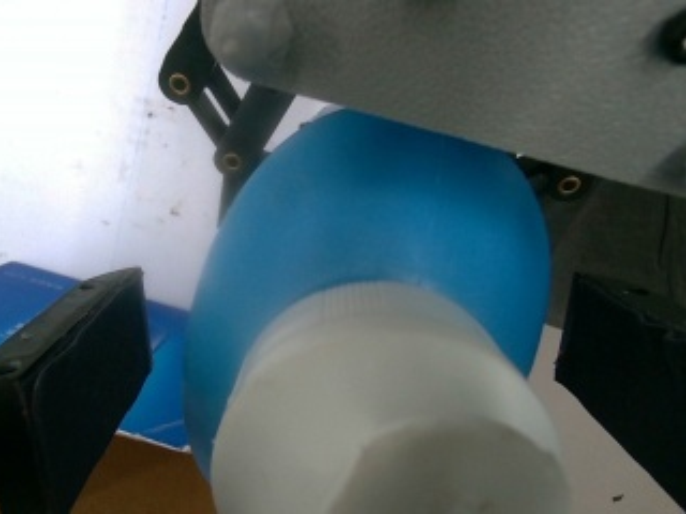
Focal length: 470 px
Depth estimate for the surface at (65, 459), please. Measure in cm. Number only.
6.8
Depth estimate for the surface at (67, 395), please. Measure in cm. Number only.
6.8
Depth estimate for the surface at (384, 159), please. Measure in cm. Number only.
7.3
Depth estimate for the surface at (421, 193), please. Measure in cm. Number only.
7.2
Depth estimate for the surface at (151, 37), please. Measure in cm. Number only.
32.8
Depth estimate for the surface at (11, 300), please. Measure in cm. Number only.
30.4
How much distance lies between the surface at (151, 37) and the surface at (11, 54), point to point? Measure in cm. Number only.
10.7
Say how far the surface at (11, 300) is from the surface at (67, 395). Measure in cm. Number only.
30.2
